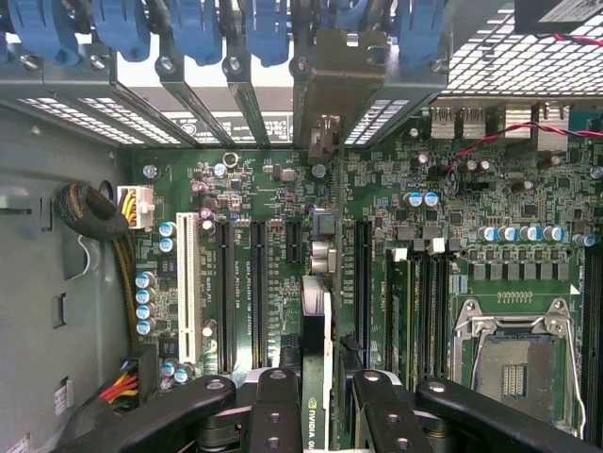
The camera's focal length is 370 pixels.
nearest pick (the spot at column 371, row 430, the spot at column 150, row 397): spot at column 371, row 430
farther from viewpoint the motherboard at column 529, row 283 vs the spot at column 96, row 194: motherboard at column 529, row 283
measured distance the spot at column 150, row 397 to the motherboard at column 529, row 283 (cm): 24
deeper object, the spot at column 426, row 265 vs the spot at column 175, row 45: spot at column 426, row 265
measured distance the spot at column 175, row 45 to the spot at column 433, row 138 (cm): 15
